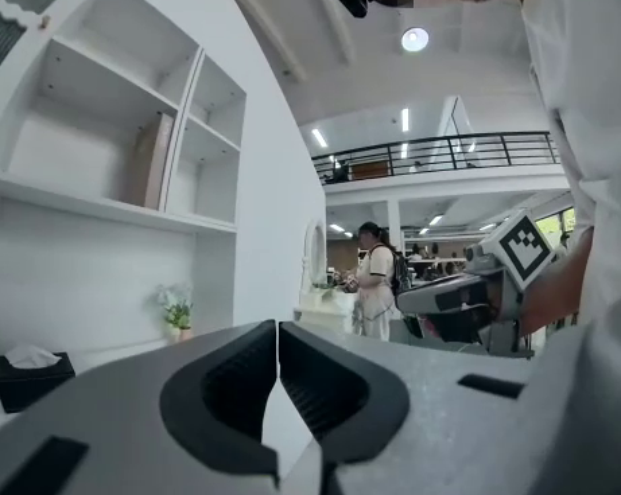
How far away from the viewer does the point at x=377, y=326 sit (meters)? 1.846 m
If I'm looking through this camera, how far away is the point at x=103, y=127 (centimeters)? 35.8 cm
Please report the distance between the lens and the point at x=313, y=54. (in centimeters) 346.8 cm
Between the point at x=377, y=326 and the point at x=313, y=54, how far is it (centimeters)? 533.3 cm
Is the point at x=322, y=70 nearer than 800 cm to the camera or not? yes
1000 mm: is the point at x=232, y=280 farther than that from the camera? no
